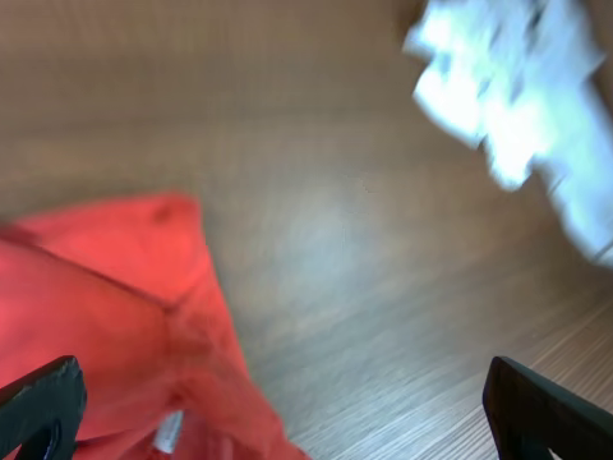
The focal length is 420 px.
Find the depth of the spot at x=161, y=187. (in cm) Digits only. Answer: 24.2
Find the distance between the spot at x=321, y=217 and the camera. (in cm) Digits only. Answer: 30.2
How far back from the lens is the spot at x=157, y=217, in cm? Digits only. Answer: 19.9
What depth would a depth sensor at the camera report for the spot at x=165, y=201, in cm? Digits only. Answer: 21.1
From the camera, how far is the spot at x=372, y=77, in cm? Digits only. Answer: 35.9
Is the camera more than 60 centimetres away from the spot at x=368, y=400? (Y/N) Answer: N
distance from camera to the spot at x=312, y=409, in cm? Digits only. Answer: 27.2
